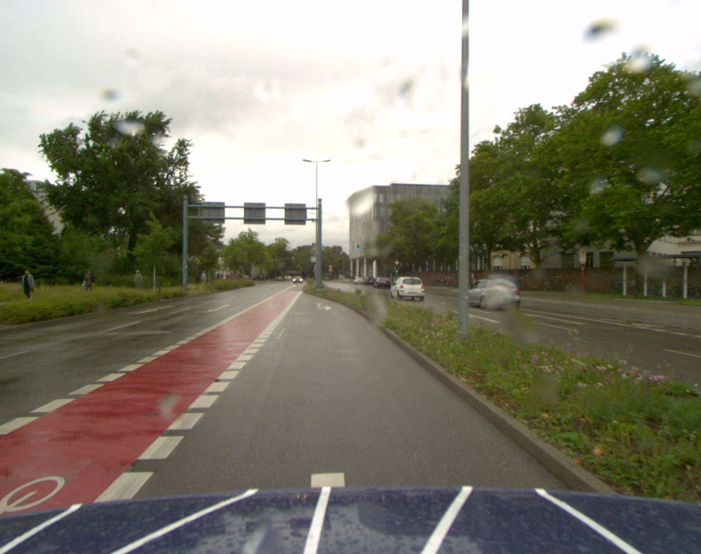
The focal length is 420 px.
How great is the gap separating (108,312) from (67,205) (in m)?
26.3

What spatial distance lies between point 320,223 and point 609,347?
2617 centimetres

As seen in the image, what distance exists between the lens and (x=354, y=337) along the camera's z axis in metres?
11.0

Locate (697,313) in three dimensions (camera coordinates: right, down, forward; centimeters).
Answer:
(1419, 149, 1802)

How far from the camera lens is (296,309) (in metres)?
19.7

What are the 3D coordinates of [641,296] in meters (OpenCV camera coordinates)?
(19.74, 1.37, 29.70)

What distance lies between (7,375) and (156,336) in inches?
176

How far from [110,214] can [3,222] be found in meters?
31.5

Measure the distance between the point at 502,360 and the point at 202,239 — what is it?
55.4 m

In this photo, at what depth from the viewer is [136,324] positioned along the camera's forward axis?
48.5ft

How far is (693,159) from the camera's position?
25.2m

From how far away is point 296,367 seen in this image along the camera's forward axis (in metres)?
7.64

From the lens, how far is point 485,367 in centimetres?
648

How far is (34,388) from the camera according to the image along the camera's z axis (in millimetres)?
6313

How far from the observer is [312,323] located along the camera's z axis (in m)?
14.2

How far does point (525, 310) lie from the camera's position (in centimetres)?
1973

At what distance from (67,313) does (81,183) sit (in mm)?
26158

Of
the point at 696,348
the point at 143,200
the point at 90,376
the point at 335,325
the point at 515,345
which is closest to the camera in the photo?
the point at 90,376

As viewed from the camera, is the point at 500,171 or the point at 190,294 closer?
the point at 190,294

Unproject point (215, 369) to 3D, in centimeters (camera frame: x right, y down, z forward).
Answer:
(-249, 169, 747)

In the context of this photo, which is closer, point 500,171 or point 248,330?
point 248,330

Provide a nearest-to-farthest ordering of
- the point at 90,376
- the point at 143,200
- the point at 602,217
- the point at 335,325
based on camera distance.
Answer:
the point at 90,376 → the point at 335,325 → the point at 602,217 → the point at 143,200

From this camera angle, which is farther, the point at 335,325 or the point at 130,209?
the point at 130,209
